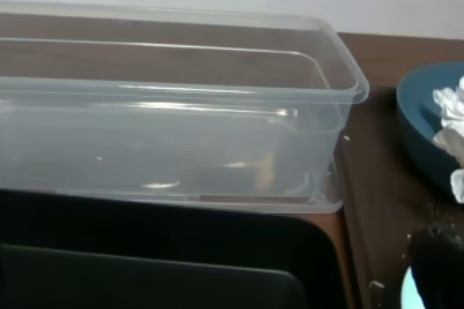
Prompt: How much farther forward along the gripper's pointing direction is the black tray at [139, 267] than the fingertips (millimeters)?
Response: 130mm.

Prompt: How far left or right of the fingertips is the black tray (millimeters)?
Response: Left by 41mm.

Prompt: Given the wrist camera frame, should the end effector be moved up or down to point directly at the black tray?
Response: Down.

